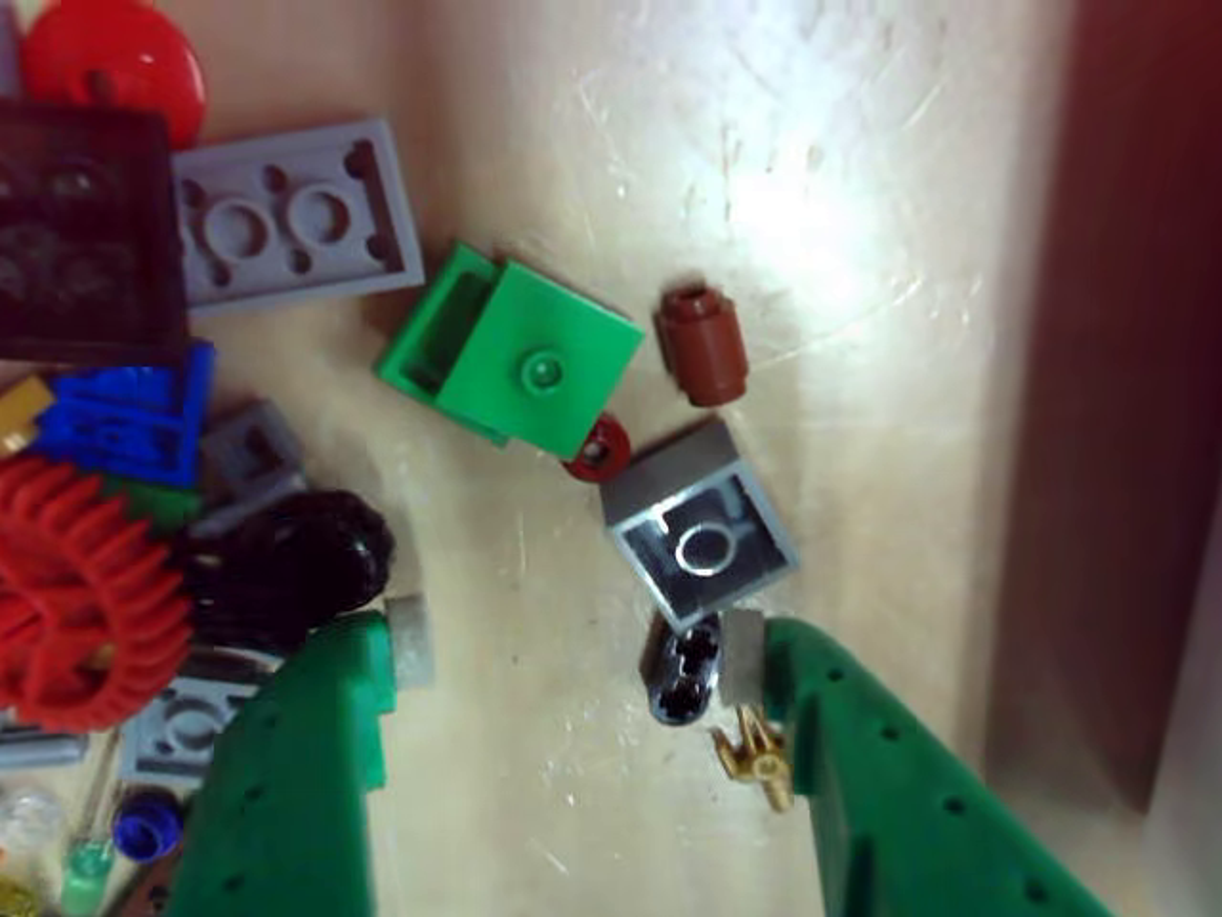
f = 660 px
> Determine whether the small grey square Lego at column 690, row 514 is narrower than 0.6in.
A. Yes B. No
B. No
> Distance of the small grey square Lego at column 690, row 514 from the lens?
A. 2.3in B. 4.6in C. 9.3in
B. 4.6in
